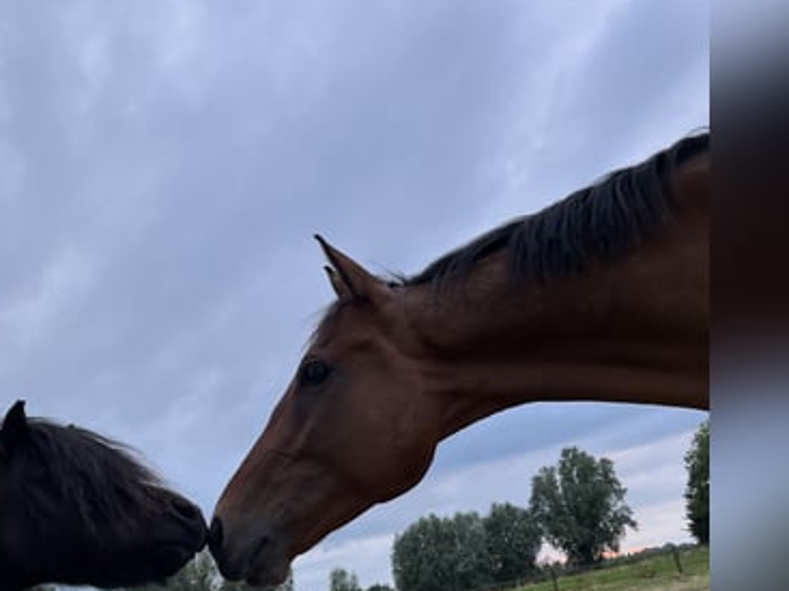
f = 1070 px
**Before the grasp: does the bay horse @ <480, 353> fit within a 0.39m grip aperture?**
Nope

